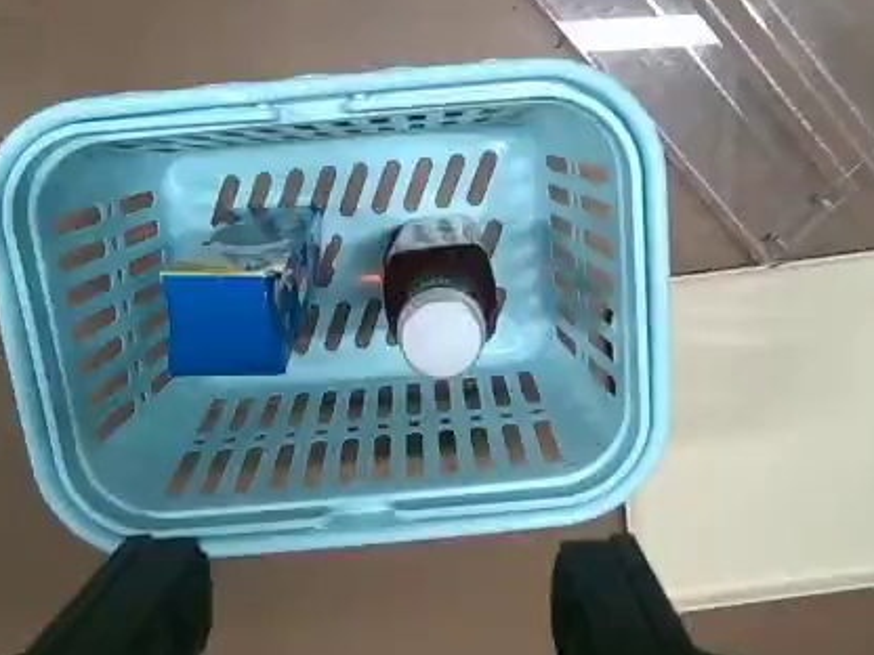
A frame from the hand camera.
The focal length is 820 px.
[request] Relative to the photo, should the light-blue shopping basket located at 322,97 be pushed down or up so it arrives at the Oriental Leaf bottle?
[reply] down
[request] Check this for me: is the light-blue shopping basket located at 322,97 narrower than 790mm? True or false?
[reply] true
